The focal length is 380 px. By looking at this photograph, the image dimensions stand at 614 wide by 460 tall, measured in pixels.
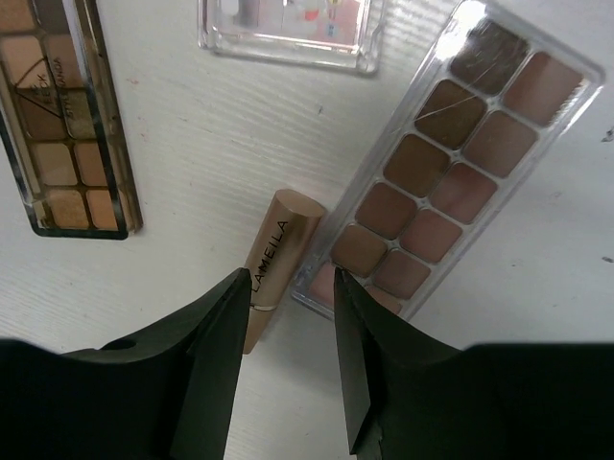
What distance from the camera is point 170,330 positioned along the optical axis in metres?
0.09

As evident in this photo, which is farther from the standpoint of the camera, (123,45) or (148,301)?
(148,301)

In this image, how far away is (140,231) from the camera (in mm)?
179

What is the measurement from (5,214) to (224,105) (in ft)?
0.44

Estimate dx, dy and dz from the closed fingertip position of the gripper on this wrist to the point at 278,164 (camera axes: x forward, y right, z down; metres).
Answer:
(0.005, -0.005, -0.046)

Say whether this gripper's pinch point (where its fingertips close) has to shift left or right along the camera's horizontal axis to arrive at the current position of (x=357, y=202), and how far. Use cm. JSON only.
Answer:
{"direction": "right", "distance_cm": 2.7}

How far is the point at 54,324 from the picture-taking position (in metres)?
0.21

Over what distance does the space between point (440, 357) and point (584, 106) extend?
11.3 centimetres

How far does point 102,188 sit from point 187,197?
3.8cm

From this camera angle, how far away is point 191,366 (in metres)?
0.07

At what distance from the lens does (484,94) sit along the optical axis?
12.9cm

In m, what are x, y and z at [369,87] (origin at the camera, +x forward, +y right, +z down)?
(0.137, 0.023, -0.054)

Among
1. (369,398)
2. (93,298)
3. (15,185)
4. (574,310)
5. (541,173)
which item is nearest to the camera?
(369,398)

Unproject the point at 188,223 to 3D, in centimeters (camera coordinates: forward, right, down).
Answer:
(17.3, -5.5, -0.5)

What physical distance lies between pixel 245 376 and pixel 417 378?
0.584 ft

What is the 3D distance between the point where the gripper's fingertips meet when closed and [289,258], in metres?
0.008

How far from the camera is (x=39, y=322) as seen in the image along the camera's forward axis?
21.7 centimetres

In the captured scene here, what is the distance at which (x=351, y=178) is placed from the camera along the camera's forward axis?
0.15 meters

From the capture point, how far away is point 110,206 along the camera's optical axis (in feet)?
0.56

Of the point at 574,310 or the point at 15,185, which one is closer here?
the point at 574,310

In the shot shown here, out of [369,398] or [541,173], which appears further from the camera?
[541,173]

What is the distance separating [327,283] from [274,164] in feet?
0.19

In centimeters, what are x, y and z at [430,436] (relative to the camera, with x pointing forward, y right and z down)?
(4.6, 1.5, 2.5)

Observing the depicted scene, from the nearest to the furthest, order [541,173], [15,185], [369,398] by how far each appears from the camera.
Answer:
[369,398]
[541,173]
[15,185]

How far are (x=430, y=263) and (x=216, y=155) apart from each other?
3.94 inches

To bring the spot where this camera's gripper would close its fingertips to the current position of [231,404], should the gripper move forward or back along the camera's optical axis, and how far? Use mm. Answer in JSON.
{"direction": "back", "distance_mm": 33}

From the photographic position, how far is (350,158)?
5.87 inches
